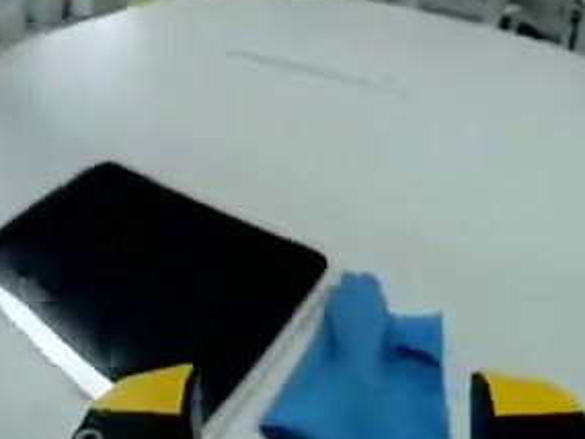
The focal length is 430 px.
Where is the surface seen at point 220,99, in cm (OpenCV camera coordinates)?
(-8.5, -13.9, 48.7)

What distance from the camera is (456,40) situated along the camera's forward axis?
2.574 feet

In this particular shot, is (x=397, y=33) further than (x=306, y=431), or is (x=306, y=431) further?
(x=397, y=33)

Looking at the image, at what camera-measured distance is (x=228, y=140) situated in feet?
1.35

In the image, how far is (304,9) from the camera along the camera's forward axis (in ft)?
3.02

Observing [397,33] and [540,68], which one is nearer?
[540,68]

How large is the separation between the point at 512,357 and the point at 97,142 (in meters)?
0.40

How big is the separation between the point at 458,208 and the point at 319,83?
279 millimetres

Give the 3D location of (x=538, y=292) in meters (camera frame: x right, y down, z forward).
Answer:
(0.168, 0.054, 0.262)

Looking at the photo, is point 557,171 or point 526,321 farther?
point 557,171

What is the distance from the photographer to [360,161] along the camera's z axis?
0.39 meters

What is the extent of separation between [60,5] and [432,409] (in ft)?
17.29

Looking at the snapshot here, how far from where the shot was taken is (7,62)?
631 millimetres

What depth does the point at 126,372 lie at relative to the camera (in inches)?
8.16

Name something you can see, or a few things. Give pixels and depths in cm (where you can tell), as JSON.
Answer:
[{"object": "mirror", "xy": [154, 273]}, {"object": "table", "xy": [559, 191], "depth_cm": 36.1}, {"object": "cloth", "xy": [368, 378], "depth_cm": 19.2}]

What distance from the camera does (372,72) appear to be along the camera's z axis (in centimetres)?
58.2

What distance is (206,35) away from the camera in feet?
2.33

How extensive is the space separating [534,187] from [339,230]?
0.667 feet
